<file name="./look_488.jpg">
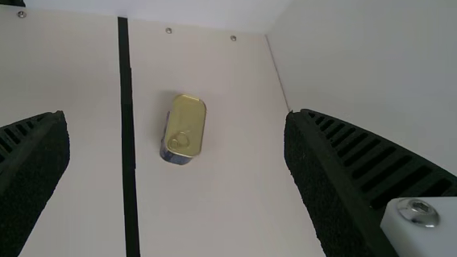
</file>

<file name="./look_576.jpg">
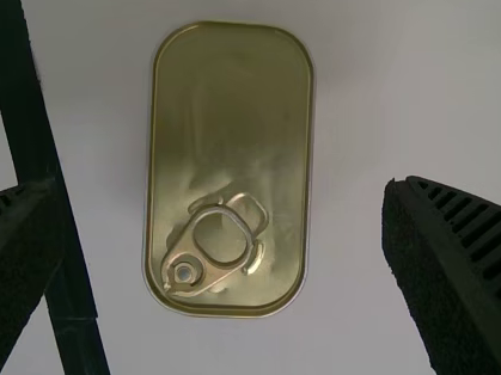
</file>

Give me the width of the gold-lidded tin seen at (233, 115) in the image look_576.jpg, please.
Just about 5.5 centimeters.
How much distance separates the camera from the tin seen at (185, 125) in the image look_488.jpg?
Approximately 47.9 centimeters.
